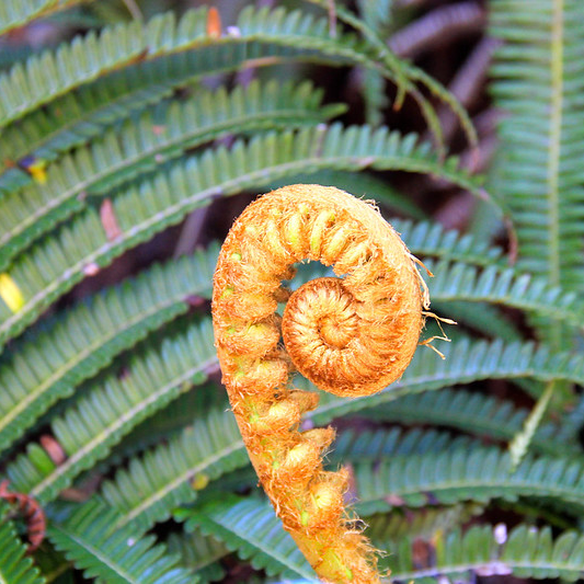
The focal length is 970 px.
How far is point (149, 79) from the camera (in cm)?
39.3
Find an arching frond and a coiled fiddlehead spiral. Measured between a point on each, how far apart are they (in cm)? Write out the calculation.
Arching frond: pixel (423, 373), depth ~ 37.0 cm
Coiled fiddlehead spiral: pixel (315, 343), depth ~ 28.3 cm
Gap in the image plane ~ 4.3 cm
Depth gap = 37.0 - 28.3 = 8.7 cm
Total distance = sqrt(gap in the image plane**2 + depth gap**2) = sqrt(4.3**2 + 8.7**2) = 9.7 cm
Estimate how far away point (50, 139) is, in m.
0.381
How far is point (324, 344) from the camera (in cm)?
28.3
